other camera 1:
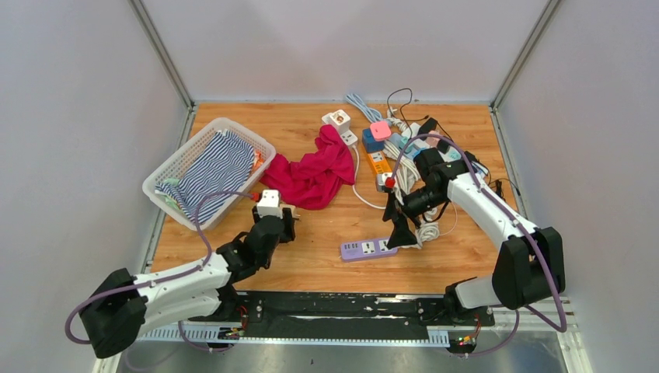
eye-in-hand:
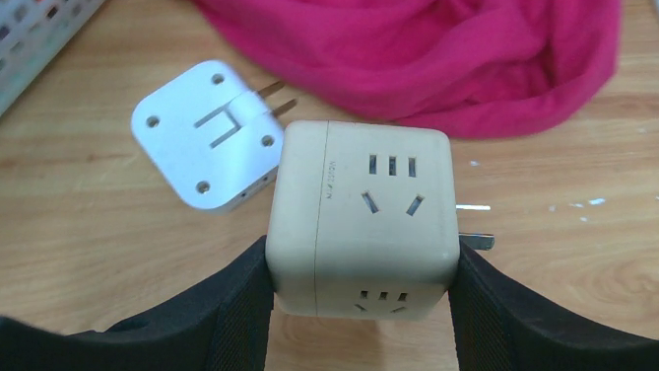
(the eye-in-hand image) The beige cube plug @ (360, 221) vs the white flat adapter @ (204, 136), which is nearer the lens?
The beige cube plug
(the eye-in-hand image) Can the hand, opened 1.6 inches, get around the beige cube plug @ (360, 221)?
No
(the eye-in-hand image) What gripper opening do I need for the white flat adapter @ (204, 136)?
2.3 inches
